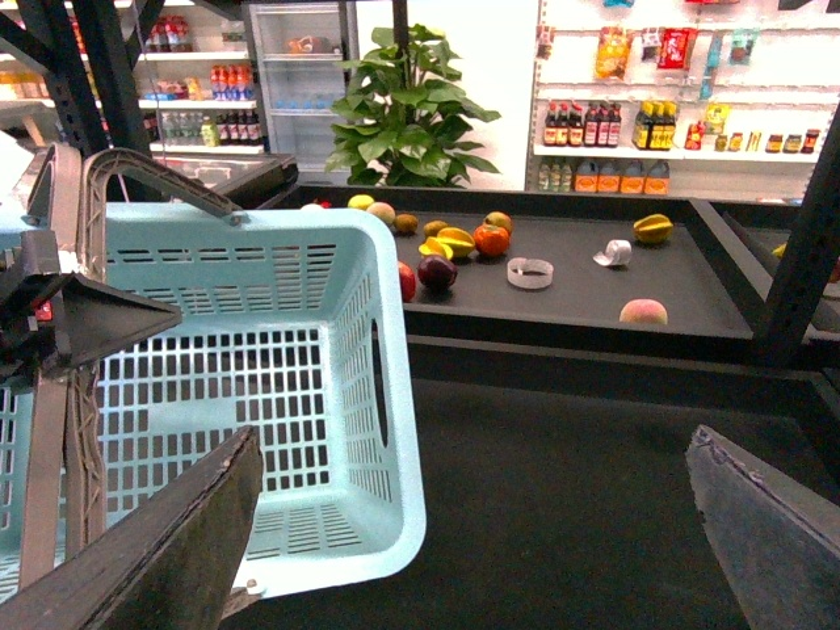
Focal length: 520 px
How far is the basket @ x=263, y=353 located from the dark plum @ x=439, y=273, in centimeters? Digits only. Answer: 58.8
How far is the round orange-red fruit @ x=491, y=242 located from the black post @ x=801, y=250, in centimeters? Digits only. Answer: 67.1
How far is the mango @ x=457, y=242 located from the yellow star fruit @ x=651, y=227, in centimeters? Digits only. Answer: 49.7
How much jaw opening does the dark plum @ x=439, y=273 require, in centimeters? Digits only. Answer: 8.5
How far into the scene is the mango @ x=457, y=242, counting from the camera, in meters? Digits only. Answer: 1.253
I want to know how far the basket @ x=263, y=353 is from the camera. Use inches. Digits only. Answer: 22.8
